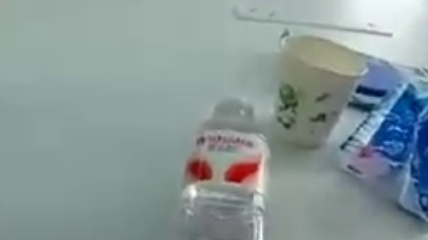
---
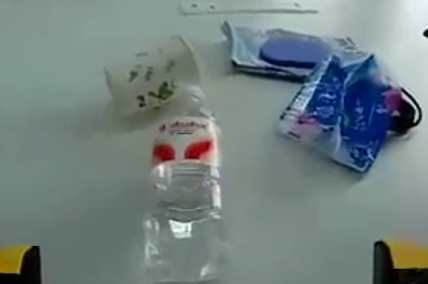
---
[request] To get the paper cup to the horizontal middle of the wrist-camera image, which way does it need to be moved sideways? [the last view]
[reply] right
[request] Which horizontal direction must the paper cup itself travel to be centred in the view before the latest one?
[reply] left
